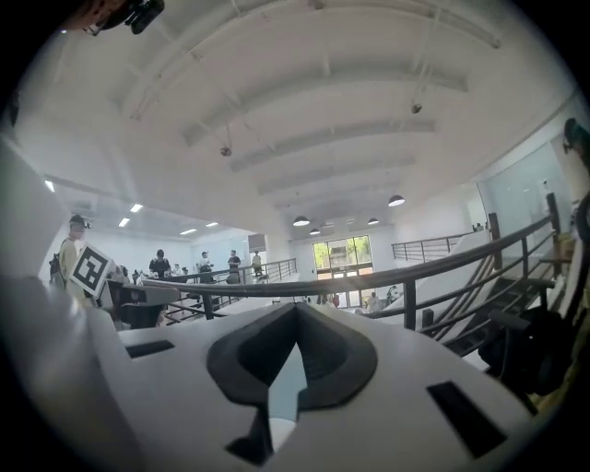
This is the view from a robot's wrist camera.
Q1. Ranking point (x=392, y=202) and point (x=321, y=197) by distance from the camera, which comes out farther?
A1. Point (x=321, y=197), it's more distant.

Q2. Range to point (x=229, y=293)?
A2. The camera is 0.9 m from point (x=229, y=293).

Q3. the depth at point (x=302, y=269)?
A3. That's 7.3 m.

